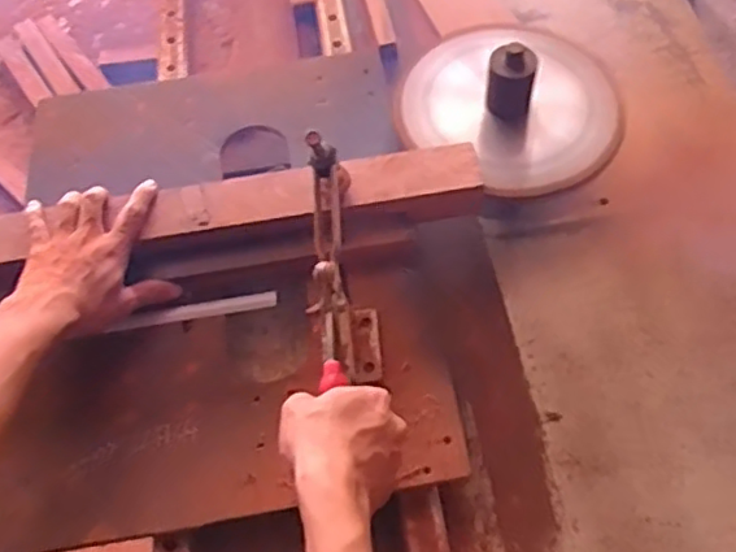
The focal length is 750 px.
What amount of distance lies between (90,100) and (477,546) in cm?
62.6

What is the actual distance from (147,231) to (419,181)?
0.852 feet

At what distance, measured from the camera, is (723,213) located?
2.505 ft

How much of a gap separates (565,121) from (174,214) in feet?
1.327

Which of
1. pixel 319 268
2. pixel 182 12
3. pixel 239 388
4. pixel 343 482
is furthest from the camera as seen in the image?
pixel 182 12

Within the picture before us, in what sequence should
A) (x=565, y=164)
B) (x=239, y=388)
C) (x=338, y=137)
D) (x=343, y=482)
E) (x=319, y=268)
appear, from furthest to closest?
(x=338, y=137), (x=565, y=164), (x=239, y=388), (x=319, y=268), (x=343, y=482)

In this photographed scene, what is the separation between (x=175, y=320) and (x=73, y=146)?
253 mm

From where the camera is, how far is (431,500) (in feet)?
2.101

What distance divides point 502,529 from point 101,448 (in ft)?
1.142

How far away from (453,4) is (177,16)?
14.17 inches

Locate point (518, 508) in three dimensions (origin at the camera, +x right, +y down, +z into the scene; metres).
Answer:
(0.130, 0.199, 0.662)

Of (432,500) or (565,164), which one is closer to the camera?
(432,500)

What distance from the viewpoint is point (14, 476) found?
24.70 inches

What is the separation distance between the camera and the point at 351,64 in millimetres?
867

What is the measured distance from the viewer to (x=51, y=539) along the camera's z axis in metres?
0.612

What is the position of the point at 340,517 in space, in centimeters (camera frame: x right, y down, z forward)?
(-1.6, 14.0, 44.8)

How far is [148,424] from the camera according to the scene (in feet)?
2.158

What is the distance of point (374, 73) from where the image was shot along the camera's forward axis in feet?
2.796

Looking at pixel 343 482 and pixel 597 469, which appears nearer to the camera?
pixel 343 482

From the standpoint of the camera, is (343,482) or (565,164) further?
(565,164)

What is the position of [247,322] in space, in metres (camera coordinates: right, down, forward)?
(-0.116, 0.043, 0.721)

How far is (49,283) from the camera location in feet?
2.028

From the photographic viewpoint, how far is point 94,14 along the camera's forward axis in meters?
2.129
